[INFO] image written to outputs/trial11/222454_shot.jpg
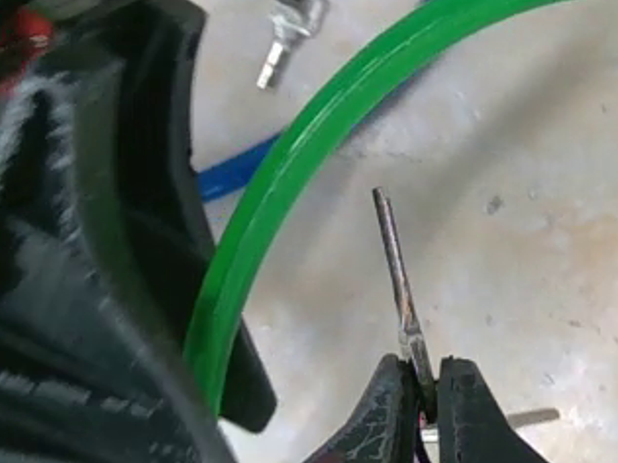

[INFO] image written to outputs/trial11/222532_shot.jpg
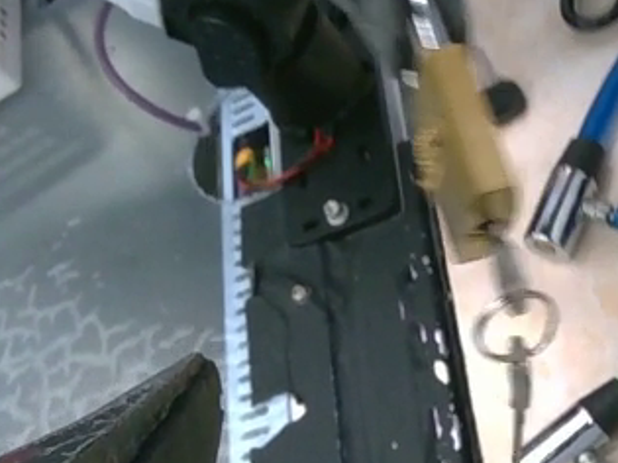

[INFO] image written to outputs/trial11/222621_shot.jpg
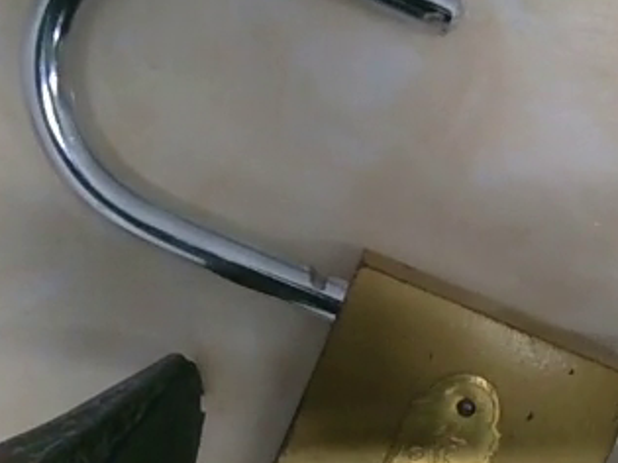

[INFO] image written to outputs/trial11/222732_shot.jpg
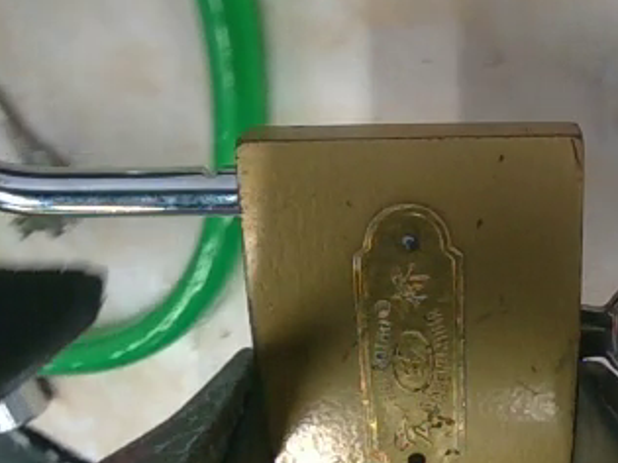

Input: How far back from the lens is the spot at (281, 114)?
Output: approximately 19.8 cm
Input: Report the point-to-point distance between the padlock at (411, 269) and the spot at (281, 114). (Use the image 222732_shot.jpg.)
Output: approximately 8.3 cm
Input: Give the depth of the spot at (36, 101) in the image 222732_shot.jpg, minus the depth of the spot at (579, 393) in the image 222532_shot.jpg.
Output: -10.5 cm
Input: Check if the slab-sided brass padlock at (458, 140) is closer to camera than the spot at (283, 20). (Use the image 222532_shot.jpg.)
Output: yes
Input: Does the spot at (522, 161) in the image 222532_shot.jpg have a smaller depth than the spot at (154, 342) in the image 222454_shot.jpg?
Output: no
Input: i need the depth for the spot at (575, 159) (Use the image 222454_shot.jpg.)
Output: approximately 27.6 cm
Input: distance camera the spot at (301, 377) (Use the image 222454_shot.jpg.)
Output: approximately 31.0 cm
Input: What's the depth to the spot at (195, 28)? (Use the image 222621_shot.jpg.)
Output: approximately 13.9 cm
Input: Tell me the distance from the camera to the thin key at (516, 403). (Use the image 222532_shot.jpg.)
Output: approximately 38.3 cm
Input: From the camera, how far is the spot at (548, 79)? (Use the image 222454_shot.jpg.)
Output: approximately 28.4 cm
